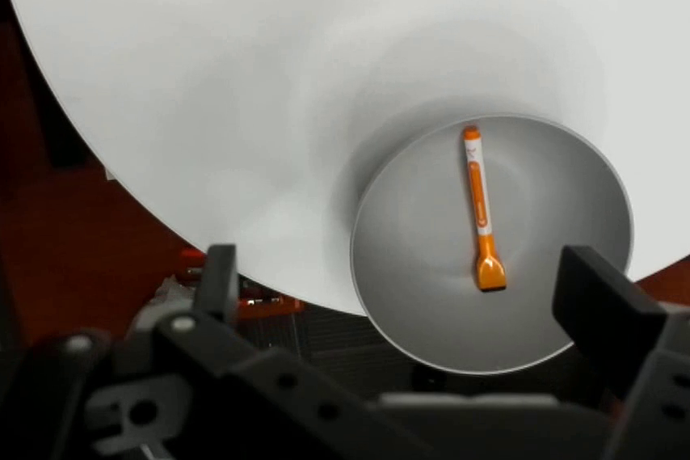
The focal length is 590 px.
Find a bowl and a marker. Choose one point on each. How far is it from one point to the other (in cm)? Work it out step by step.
Bowl: pixel (416, 222), depth: about 41.1 cm
Marker: pixel (478, 198), depth: about 38.2 cm
Offset across the image: about 3.7 cm
Depth offset = 41.1 - 38.2 = 2.9 cm
Straight-line distance = sqrt(offset across the image^2 + depth offset^2) = sqrt(3.7^2 + 2.9^2) = 4.7 cm
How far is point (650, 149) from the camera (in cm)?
41.1
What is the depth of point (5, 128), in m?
1.15
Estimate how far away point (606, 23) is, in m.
0.39
